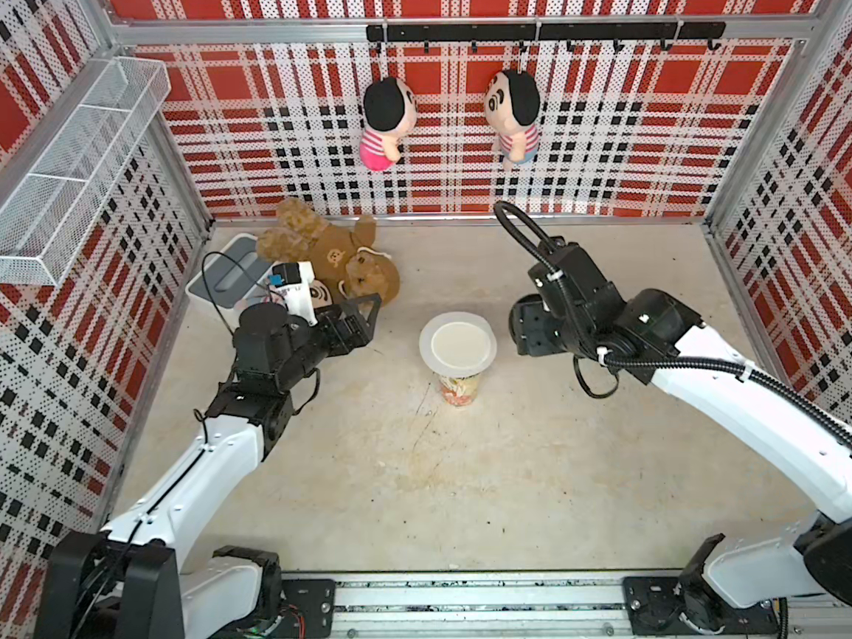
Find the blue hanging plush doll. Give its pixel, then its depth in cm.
(512, 97), 93.4 cm
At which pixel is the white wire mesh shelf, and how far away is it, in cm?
(114, 110), 83.6 cm
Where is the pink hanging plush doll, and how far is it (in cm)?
(389, 109), 94.5 cm
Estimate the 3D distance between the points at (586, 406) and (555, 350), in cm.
31.8
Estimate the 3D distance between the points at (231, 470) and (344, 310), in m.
0.254
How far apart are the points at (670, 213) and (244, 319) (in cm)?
102.0
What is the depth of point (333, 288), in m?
1.054
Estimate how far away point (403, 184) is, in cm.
123.2
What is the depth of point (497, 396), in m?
0.965
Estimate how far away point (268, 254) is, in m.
1.043
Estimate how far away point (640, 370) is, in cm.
52.5
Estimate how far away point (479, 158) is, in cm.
117.4
